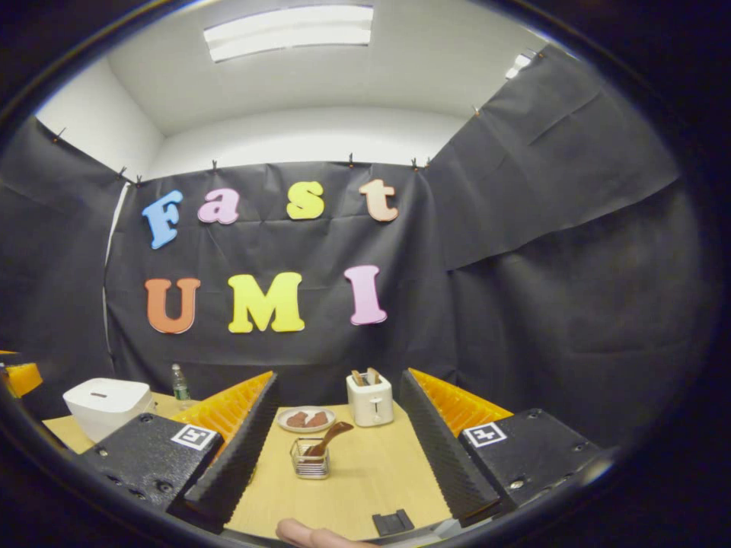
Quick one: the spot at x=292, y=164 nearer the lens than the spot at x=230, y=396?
Nope
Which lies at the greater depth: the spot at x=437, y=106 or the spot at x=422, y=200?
It's the spot at x=437, y=106.
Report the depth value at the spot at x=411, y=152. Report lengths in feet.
The depth is 5 ft.
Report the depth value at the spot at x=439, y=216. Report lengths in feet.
It's 4 ft away.
